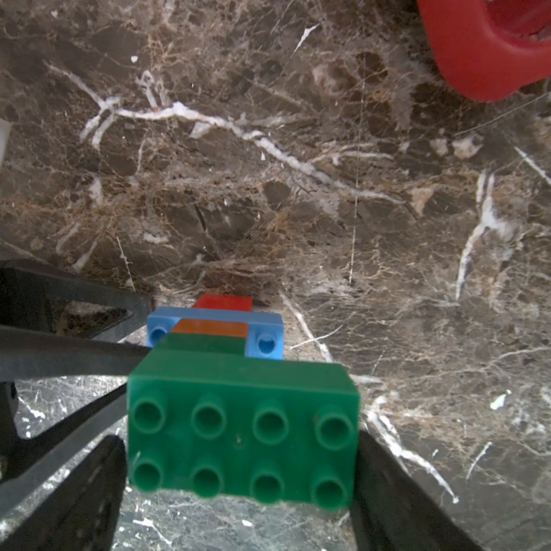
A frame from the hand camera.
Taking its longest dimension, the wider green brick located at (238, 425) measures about 6 cm.
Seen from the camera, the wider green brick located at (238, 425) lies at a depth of 8 cm.
